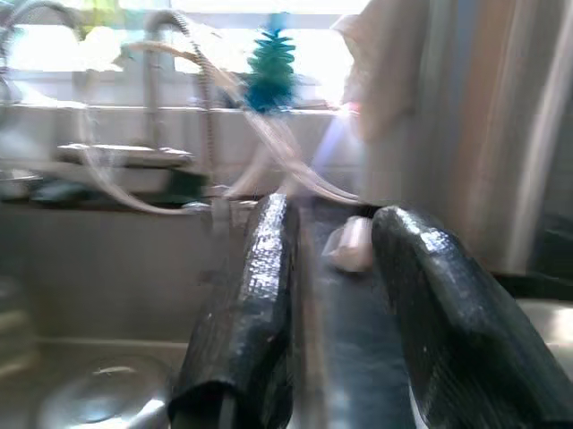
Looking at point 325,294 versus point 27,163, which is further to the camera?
point 27,163

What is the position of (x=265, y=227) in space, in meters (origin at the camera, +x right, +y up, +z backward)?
(-0.005, -0.003, -0.074)

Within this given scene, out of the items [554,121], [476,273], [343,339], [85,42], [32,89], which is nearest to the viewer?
[476,273]

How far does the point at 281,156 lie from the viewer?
0.440 metres

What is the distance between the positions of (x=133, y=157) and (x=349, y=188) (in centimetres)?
30.2

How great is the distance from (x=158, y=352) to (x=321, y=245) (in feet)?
1.148

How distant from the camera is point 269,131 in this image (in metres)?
0.433

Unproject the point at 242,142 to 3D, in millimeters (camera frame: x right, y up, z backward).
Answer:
(-66, 100, -515)

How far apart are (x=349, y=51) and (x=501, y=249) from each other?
10.36 inches

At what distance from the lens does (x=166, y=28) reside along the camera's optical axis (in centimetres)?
43.3

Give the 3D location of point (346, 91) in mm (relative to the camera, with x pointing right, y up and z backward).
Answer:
(80, 164, -487)

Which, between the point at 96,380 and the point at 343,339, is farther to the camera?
the point at 96,380

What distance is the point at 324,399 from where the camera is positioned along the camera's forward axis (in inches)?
7.21

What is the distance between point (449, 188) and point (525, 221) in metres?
0.066

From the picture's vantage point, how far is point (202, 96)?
1.193 ft

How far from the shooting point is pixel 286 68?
35.9cm

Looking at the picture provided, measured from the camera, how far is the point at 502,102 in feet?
0.894

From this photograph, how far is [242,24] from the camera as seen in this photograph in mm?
523

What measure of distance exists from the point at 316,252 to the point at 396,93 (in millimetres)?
182

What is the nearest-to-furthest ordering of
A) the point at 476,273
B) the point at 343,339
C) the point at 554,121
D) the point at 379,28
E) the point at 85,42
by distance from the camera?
the point at 476,273
the point at 343,339
the point at 554,121
the point at 379,28
the point at 85,42

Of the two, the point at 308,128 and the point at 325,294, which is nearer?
the point at 325,294

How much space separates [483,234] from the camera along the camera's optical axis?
0.981 ft

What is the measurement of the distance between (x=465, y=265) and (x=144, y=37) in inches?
19.98
